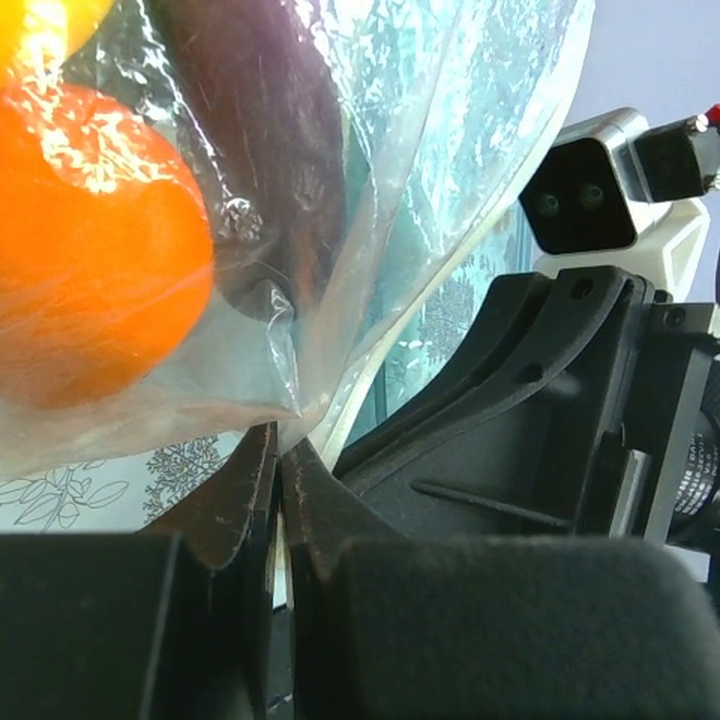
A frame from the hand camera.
Distance of the orange citrus at pixel [41, 240] from the gripper fingertips?
A: 3 inches B: 1 inch C: 2 inches D: 5 inches

A: 3 inches

